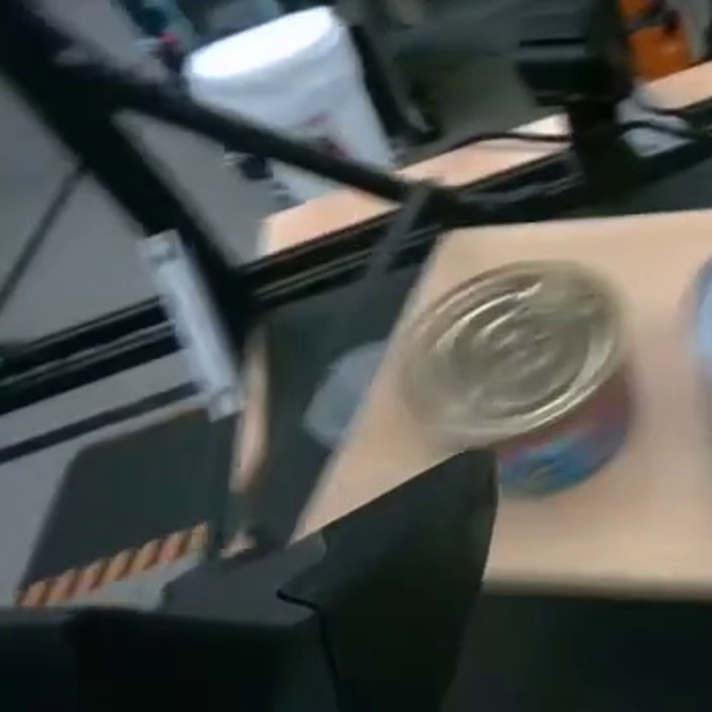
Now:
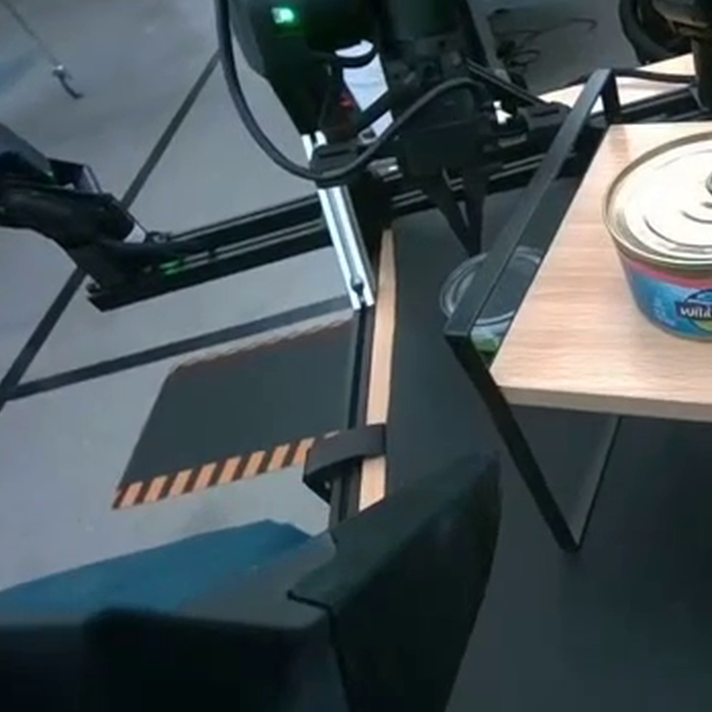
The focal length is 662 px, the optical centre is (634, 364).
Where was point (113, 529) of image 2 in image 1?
hidden
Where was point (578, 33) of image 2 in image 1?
[489, 68]
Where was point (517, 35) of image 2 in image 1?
[429, 74]
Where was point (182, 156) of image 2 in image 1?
[78, 219]
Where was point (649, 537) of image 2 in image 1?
[524, 662]
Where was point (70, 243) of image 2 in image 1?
out of view
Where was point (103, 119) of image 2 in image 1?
out of view
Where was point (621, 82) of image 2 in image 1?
[500, 146]
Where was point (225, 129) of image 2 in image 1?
hidden
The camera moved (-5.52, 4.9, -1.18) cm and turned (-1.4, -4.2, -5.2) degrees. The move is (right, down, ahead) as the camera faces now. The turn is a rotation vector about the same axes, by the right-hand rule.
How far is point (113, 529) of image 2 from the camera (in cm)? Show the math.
Same point in image 1: hidden, so can't triangulate
Depth ≈ 157.9 cm
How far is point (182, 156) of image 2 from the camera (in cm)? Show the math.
Same point in image 1: (78, 219)
Lens distortion: too large to triangulate
Depth ≈ 291.0 cm
